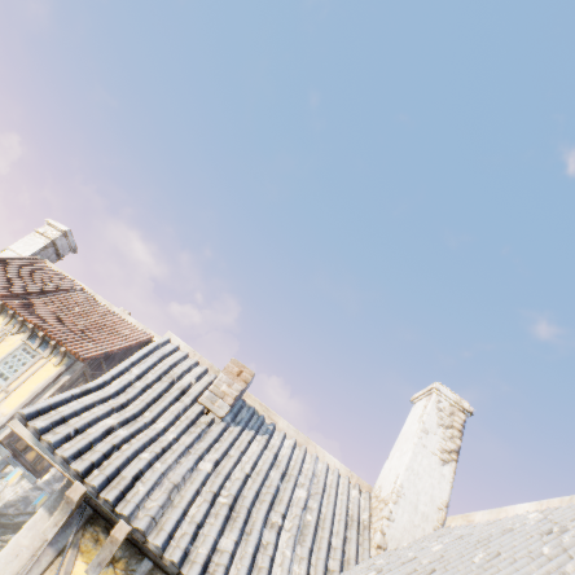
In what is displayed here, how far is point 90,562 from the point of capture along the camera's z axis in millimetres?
4691

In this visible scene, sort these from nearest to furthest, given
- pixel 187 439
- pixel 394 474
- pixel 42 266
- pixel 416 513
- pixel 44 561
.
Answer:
pixel 44 561
pixel 187 439
pixel 416 513
pixel 394 474
pixel 42 266

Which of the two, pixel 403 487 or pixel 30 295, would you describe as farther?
pixel 30 295

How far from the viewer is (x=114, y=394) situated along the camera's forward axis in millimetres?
6183

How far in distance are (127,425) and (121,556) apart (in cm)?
155

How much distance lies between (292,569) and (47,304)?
13744 millimetres

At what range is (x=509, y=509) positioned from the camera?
6.16 meters

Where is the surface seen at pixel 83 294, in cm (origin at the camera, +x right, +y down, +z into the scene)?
(-864, 31, 1716)

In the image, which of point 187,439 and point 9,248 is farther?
point 9,248

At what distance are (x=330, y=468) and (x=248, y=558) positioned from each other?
127 inches

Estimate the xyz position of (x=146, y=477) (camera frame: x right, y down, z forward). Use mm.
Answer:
(-1775, 2380, 5245)

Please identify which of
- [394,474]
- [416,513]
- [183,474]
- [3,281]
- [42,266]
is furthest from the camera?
[42,266]

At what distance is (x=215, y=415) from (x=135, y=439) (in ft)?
5.81

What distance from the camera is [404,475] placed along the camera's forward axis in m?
7.50

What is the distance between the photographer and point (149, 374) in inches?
281

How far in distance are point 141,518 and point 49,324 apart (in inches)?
451

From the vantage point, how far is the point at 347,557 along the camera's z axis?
6.36 meters

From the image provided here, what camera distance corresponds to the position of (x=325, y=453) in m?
8.24

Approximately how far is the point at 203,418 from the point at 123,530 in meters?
2.59

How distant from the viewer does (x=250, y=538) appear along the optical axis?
5.49 m

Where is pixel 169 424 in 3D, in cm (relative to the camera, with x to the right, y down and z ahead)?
(-182, 208, 635)

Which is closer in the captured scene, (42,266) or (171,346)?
(171,346)

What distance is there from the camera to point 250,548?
5326mm
